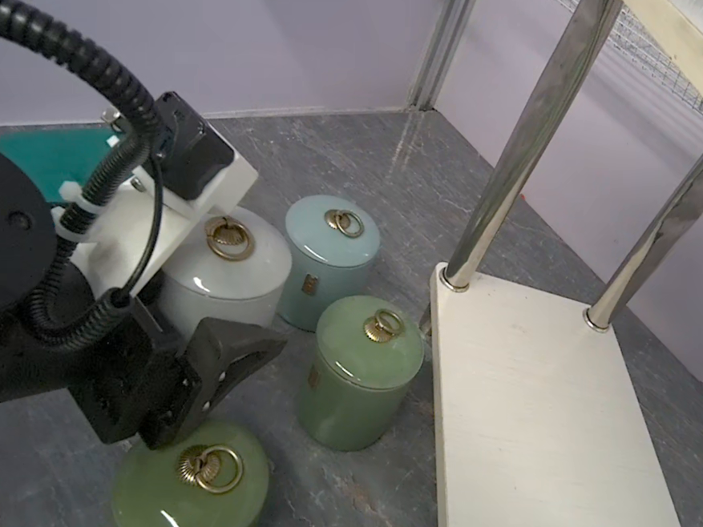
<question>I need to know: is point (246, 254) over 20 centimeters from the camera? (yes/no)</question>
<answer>Yes</answer>
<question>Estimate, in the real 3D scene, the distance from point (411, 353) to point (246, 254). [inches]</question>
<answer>That's roughly 6.3 inches.</answer>
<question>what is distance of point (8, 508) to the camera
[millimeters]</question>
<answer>It's about 354 millimeters away.</answer>
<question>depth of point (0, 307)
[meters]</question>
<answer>The depth is 0.179 meters.</answer>
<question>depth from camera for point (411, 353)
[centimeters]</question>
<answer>38.6 centimeters.</answer>
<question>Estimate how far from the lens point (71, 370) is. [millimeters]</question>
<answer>Somewhere near 254 millimeters.</answer>
